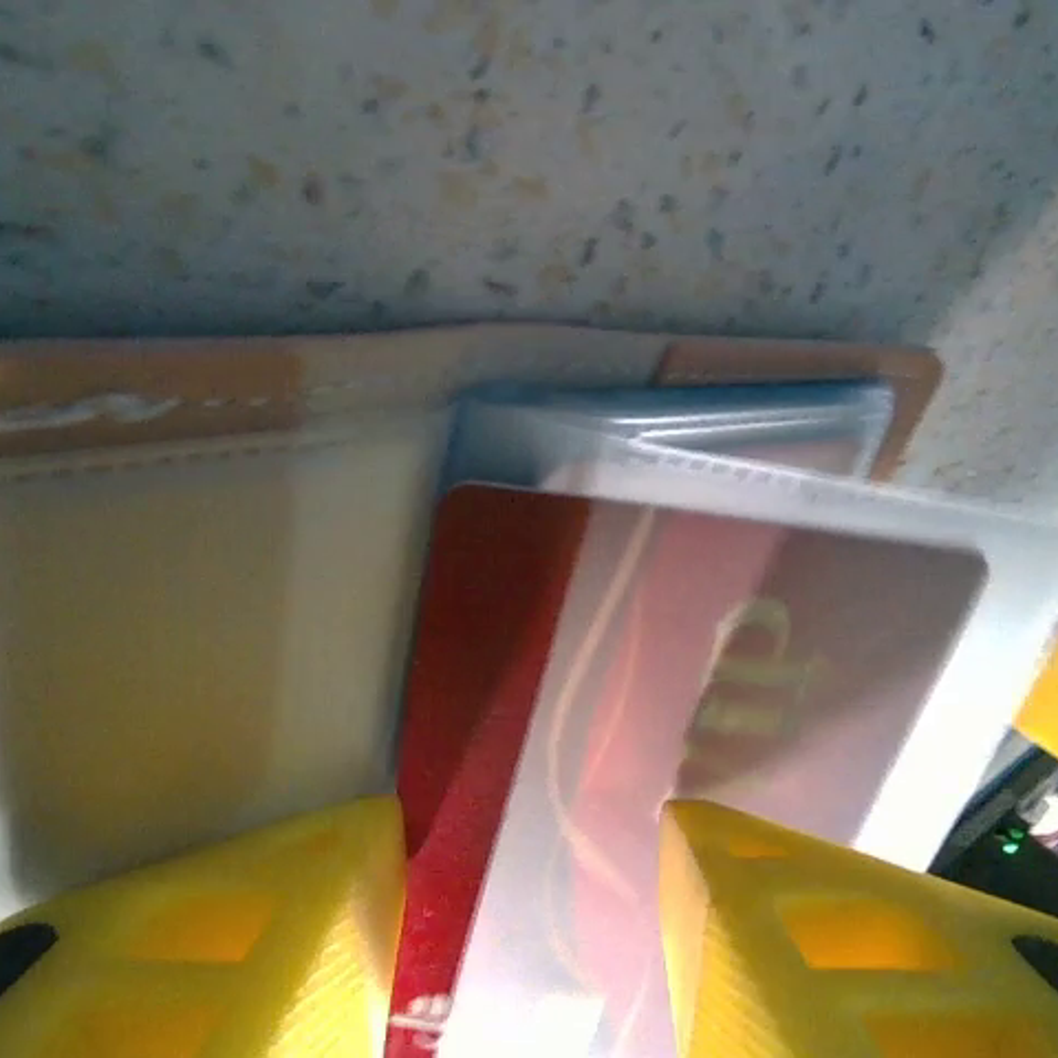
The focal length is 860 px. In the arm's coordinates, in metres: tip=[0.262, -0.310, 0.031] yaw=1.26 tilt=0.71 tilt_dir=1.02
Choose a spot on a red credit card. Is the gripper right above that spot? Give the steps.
Red credit card: at (477, 664)
Spot straight below the gripper: (506, 817)
Gap right in the image ≈ 0.001 m
Gap up in the image ≈ 0.021 m
Image right, in the arm's axes = (cos(yaw), sin(yaw)) = (cos(1.26), sin(1.26)) = (0.306, 0.952)
Image up, in the arm's axes = (-sin(yaw), cos(yaw)) = (-0.952, 0.306)
Move = gap right × image right + gap up × image up = 0.001 × (0.306, 0.952) + 0.021 × (-0.952, 0.306) = (-0.020, 0.007) m
New position = tip + move = (0.262, -0.310) + (-0.020, 0.007) = (0.242, -0.303) m
Length of the move = √((-0.020)² + 0.007²) = 0.021 m
Lined up (within 0.02 m)? 0.021 ≥ 0.02, so no
